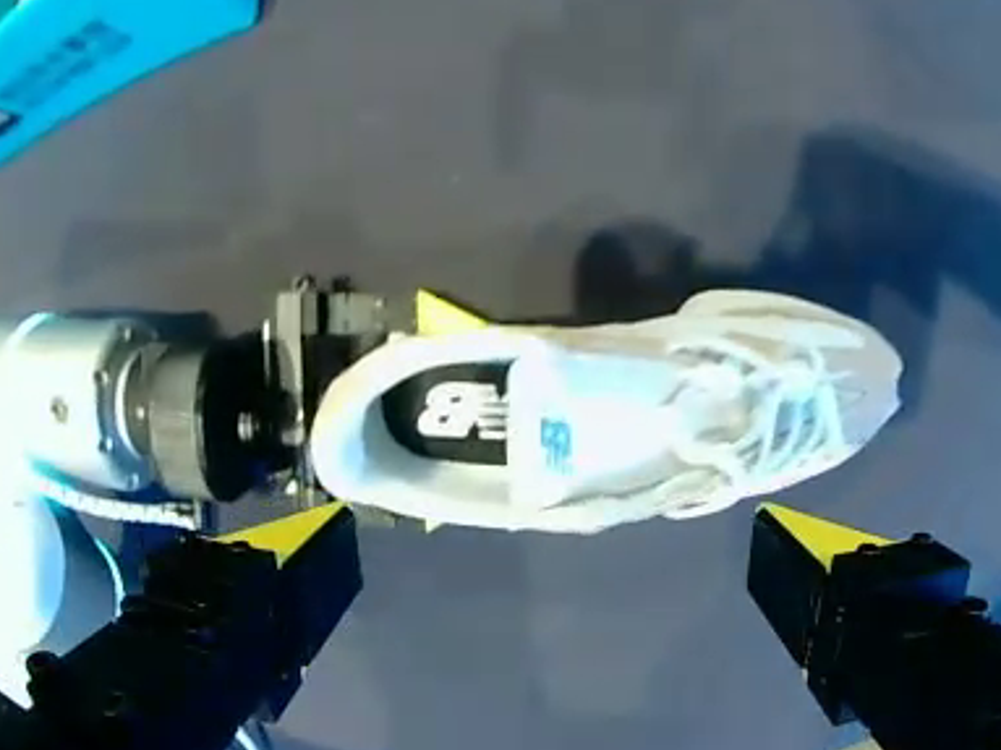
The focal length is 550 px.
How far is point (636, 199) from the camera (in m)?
0.30
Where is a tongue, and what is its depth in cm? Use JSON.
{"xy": [586, 422], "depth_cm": 20.6}
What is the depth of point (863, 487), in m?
0.30
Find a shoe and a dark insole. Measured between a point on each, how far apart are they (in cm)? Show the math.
Shoe: at (714, 403), depth ~ 21.7 cm
Dark insole: at (448, 414), depth ~ 26.7 cm
Difference across the image ~ 11.9 cm
Depth difference = 26.7 - 21.7 = 5.0 cm
Distance = sqrt(difference across the image**2 + depth difference**2) = sqrt(11.9**2 + 5.0**2) = 12.9 cm
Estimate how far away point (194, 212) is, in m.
0.31
